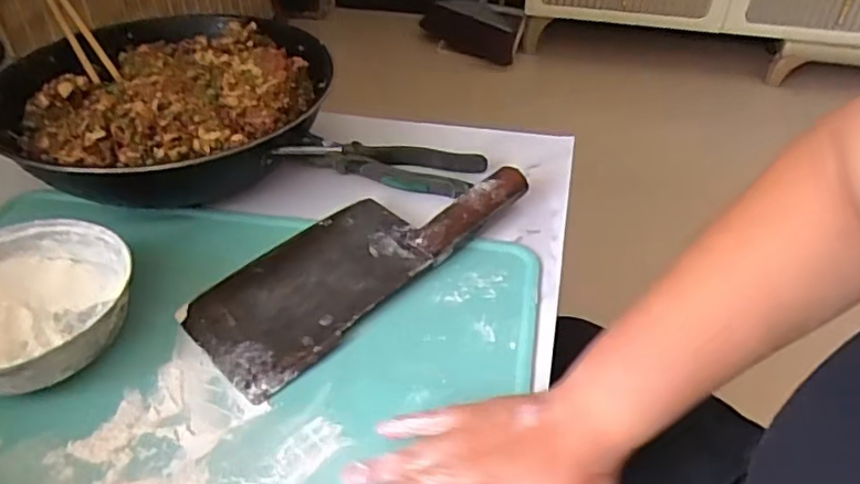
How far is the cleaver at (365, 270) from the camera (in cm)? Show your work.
Opposite edges: (227, 379), (511, 167)
Real size parallel to the image plane: about 29.1 cm
Apparent size = sqrt((511 - 227)^2 + (379 - 167)^2) = 354 px
Focal length: about 650 px
Depth = focal length * real size / apparent size = 650 * 29.1 / 354 = 53.4 cm
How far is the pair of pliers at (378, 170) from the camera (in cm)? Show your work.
Opposite edges: (279, 148), (479, 173)
Real size parallel to the image plane: about 19.7 cm
Apparent size = sqrt((479 - 279)^2 + (173 - 148)^2) = 202 px
Depth = focal length * real size / apparent size = 650 * 19.7 / 202 = 63.4 cm
